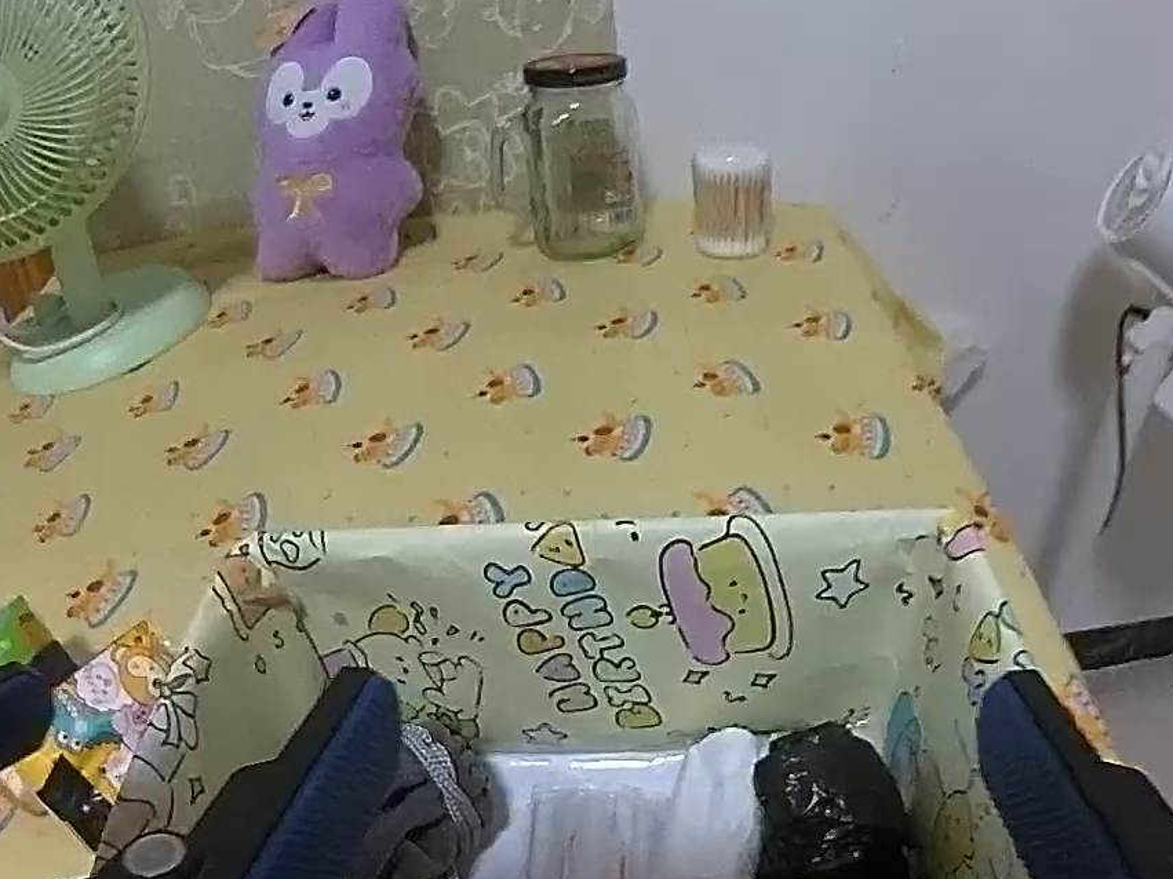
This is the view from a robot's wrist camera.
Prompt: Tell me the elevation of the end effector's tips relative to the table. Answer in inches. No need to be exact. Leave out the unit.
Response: 5

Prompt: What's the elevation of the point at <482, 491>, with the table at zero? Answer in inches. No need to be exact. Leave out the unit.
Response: 0

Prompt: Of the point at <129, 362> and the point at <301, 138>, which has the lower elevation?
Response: point at <129, 362>

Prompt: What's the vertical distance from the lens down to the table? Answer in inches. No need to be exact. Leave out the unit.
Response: 9

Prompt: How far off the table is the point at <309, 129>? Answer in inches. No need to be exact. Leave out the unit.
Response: 4

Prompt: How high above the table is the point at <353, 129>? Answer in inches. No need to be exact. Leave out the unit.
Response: 4

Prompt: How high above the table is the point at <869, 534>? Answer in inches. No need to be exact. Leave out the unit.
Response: 4

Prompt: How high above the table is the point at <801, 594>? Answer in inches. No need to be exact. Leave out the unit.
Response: 3

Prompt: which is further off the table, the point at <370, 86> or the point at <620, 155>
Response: point at <370, 86>

